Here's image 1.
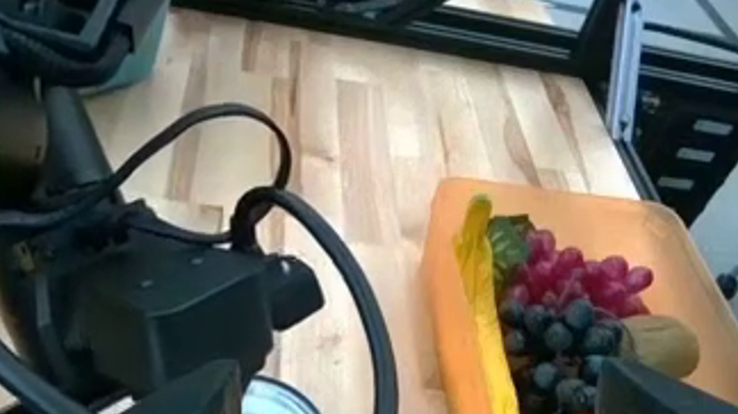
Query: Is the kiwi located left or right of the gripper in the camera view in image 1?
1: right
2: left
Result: 1: right
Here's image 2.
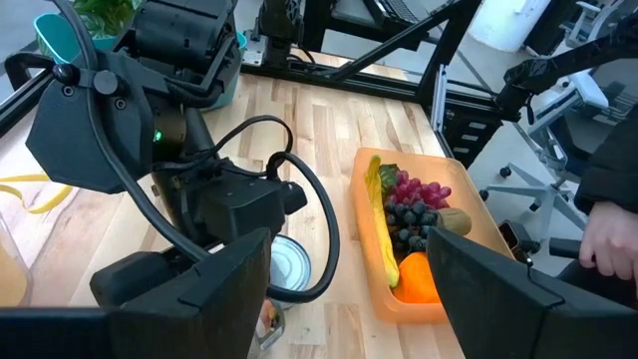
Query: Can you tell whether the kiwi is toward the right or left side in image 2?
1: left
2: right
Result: 2: right
